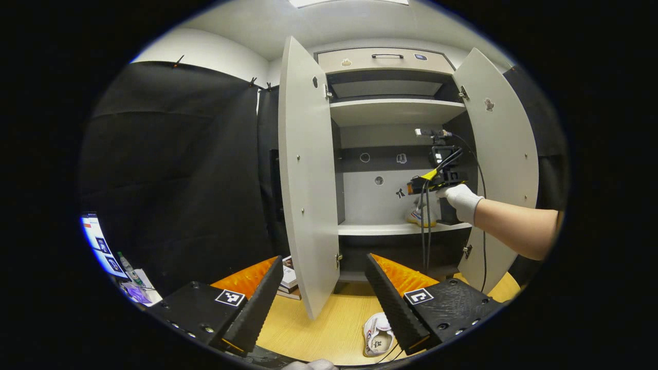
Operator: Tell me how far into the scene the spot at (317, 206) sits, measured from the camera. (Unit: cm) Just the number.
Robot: 35.9
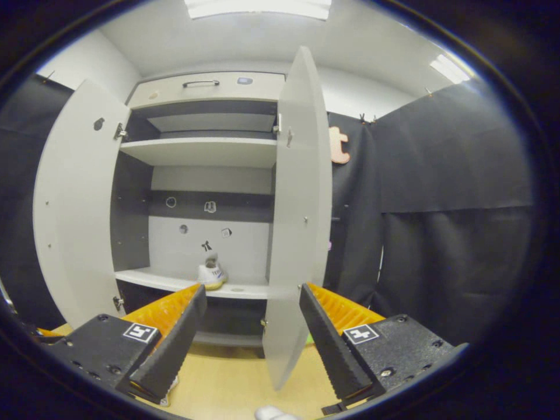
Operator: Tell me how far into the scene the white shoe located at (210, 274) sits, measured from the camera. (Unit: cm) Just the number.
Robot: 45.9
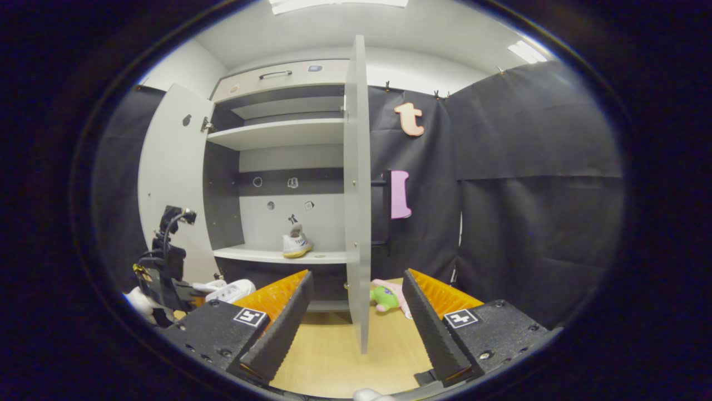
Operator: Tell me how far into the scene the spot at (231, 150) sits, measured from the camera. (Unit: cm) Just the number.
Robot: 59.2
